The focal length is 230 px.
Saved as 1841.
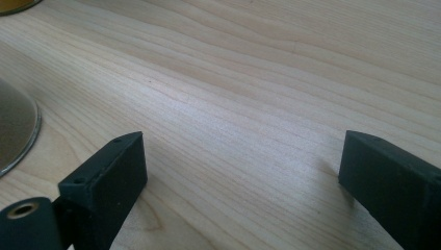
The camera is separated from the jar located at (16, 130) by one hundred twenty-two millimetres.
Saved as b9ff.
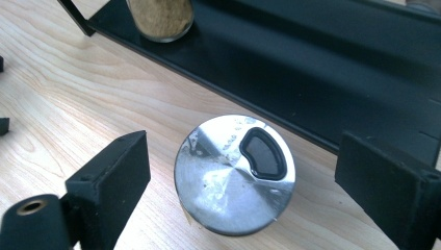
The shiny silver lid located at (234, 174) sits one hundred four millimetres from the camera.
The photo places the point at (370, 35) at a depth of two hundred fifty-eight millimetres.
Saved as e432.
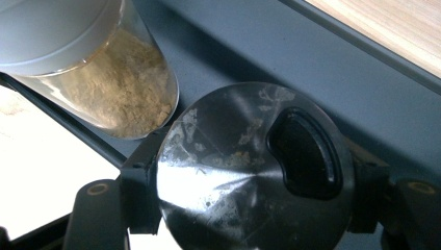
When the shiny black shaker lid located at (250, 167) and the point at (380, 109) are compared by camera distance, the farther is the point at (380, 109).
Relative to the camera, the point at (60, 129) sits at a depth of two hundred three millimetres.
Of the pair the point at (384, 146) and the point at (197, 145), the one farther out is the point at (384, 146).
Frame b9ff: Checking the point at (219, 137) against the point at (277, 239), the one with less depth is the point at (219, 137).
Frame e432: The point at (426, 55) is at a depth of two hundred eighteen millimetres.
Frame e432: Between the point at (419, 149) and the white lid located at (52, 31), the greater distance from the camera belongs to the point at (419, 149).
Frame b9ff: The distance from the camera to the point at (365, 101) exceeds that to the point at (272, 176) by one hundred nineteen millimetres.
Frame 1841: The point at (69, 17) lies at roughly one hundred sixty-five millimetres from the camera.
